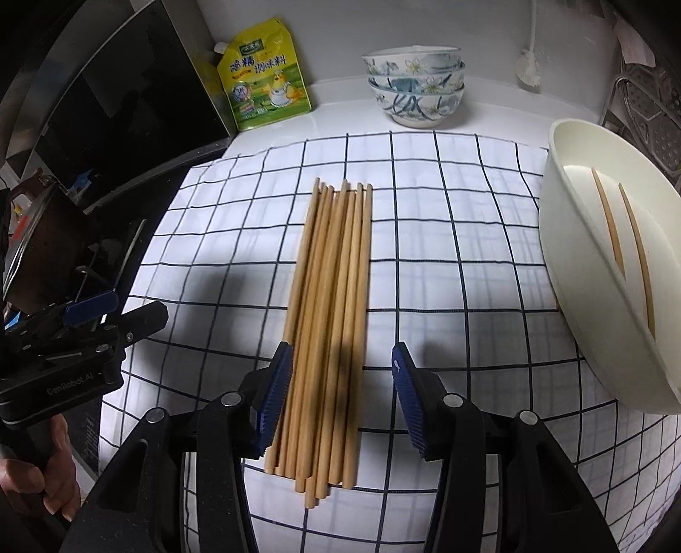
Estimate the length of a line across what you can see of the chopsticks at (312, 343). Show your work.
Real size ≈ 5.6 cm
Endpoints: (283, 341), (365, 347)
Size in the image = √((365 − 283)² + (347 − 341)²) = 82 px
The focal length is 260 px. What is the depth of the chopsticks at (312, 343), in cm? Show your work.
Depth = focal length × real size / size in the image = 260 × 5.6 / 82 = 17.8 cm
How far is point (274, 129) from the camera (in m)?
0.330
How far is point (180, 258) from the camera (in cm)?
23.0
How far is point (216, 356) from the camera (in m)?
0.179
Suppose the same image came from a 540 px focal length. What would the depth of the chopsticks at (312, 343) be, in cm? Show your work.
Depth = focal length × real size / size in the image = 540 × 5.6 / 82 = 36.9 cm
